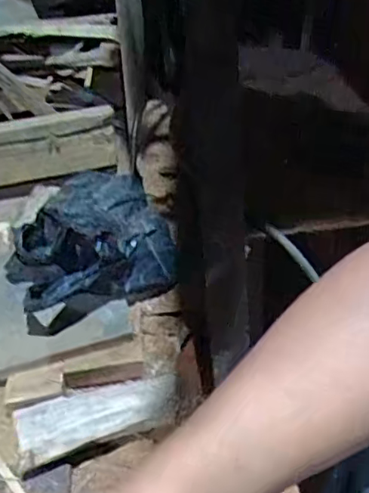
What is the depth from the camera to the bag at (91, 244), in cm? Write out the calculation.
Edge pixels: (6, 278), (163, 218)
Actual size parallel to the image plane ≈ 26.5 cm
Apparent size = √((163 - 6)² + (278 - 218)²) = 168 px
Focal length ≈ 560 px
Depth = focal length × actual size / apparent size = 560 × 26.5 / 168 = 88.3 cm
